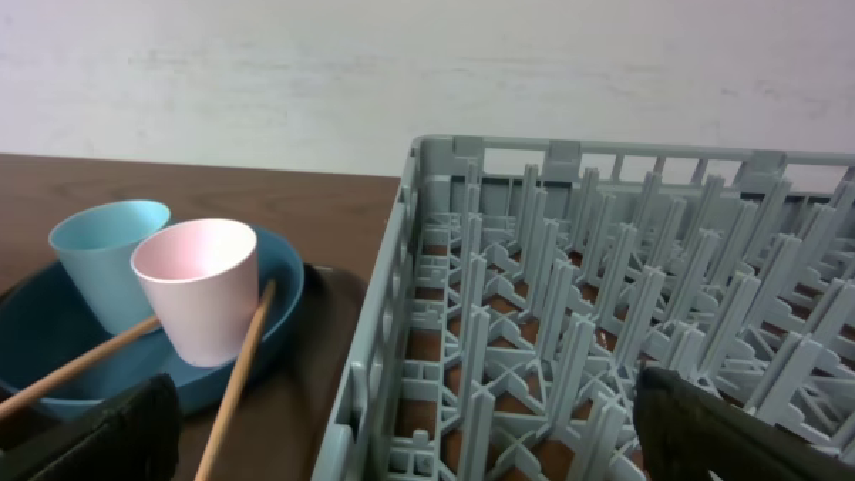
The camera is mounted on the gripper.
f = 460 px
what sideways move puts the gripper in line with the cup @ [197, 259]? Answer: Left 14.4 cm
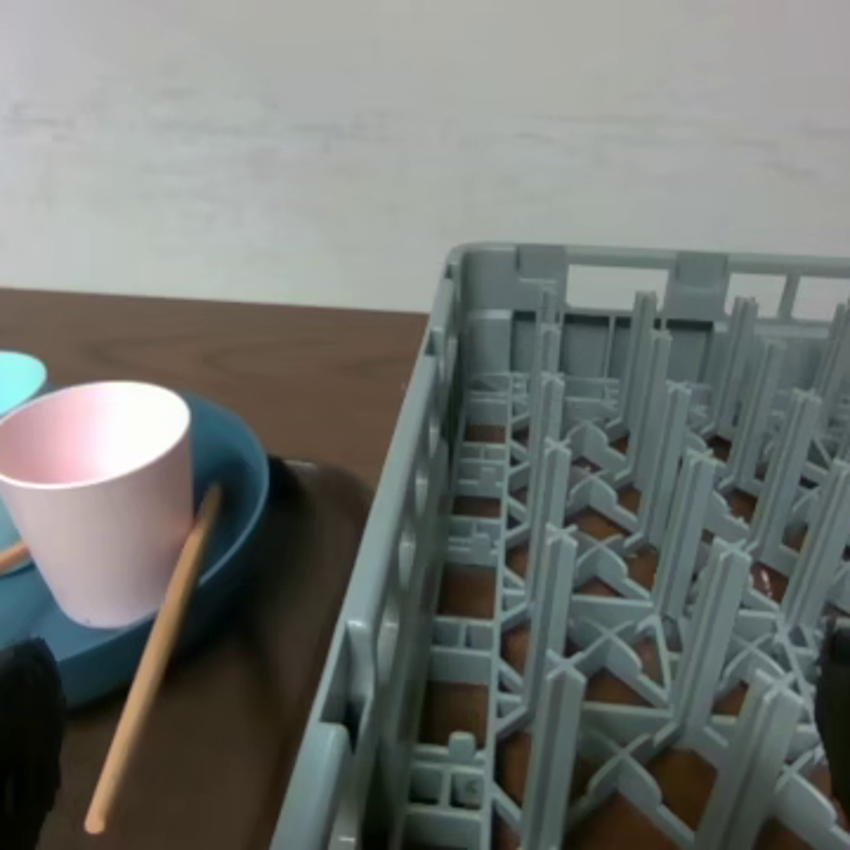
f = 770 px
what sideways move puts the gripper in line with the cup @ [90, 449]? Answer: Left 14.4 cm
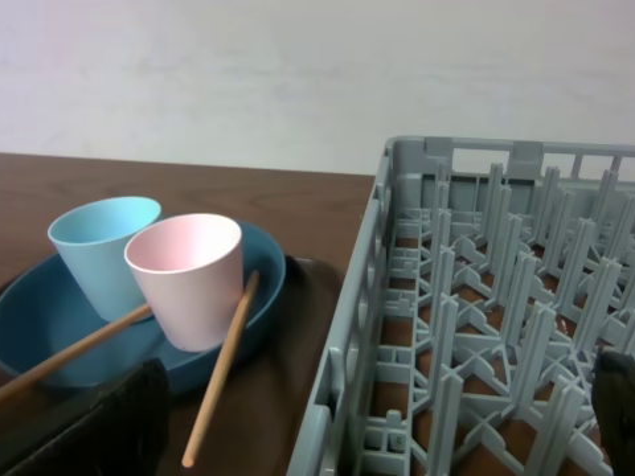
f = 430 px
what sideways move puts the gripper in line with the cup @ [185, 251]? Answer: Left 14.4 cm
